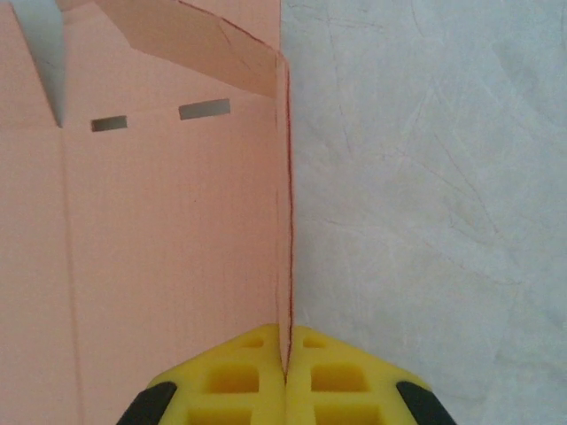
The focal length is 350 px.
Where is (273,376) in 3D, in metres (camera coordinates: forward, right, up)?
(0.066, -0.001, -0.031)

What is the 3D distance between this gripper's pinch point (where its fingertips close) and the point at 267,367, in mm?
24

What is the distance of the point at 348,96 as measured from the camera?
0.153 metres

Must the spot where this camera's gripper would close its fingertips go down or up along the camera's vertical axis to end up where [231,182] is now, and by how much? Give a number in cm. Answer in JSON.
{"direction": "up", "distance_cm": 4.7}

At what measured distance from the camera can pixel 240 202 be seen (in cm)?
13.9

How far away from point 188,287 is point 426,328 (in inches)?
4.40

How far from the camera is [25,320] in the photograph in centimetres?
14.3

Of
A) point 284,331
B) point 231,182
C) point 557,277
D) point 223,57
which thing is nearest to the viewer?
point 284,331

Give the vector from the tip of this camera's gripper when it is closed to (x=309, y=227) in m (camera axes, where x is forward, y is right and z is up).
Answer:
(0.063, 0.012, 0.029)

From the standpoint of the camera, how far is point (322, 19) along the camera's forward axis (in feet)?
0.490

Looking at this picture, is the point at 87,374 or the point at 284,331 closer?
the point at 284,331

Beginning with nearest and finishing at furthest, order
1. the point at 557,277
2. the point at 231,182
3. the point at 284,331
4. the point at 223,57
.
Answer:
1. the point at 284,331
2. the point at 223,57
3. the point at 231,182
4. the point at 557,277

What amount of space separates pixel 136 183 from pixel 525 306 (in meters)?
0.187

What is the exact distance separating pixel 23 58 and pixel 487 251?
0.216 metres

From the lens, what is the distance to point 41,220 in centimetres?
14.1

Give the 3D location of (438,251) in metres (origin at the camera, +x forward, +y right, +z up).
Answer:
(0.161, 0.074, -0.017)

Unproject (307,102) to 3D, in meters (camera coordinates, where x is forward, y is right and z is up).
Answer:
(0.152, 0.012, 0.049)

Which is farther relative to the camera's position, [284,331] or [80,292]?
[80,292]

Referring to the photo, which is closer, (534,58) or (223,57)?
(223,57)

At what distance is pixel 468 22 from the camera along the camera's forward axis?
0.154m

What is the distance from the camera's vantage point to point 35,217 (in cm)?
14.1

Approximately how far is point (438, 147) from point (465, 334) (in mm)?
90

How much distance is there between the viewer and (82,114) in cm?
14.0

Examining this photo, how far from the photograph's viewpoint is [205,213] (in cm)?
14.0

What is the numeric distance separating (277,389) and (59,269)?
121 mm

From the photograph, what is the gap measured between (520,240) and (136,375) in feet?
0.602

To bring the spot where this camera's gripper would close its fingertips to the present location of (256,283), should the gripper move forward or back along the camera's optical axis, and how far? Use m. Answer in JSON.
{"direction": "forward", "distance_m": 0.046}
